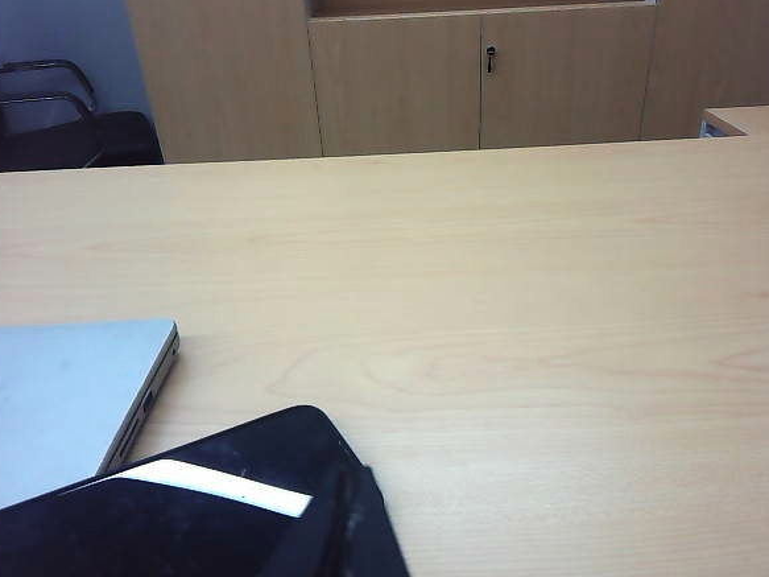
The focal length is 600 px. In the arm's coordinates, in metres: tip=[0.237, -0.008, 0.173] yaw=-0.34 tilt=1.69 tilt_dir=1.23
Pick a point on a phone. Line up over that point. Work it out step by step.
Phone: pixel (178, 503)
Going straight down, the gripper lands: below the picture
Error right in the picture ≈ -0.095 m
Error up in the picture ≈ 0.115 m
Picture right, in the arm's axes = (cos(yaw), sin(yaw)) = (cos(-0.34), sin(-0.34)) = (0.943, -0.333)
Picture up, in the arm's axes = (-sin(yaw), cos(yaw)) = (0.333, 0.943)
Move = error right · picture right + error up · picture up = -0.095 · (0.943, -0.333) + 0.115 · (0.333, 0.943) = (-0.051, 0.140) m
Goal = tip + move = (0.237, -0.008) + (-0.051, 0.140) = (0.186, 0.132) m
Distance to move = √((-0.051)² + 0.140²) = 0.149 m
Lined up already (within 0.02 m)? 0.149 ≥ 0.02, so no
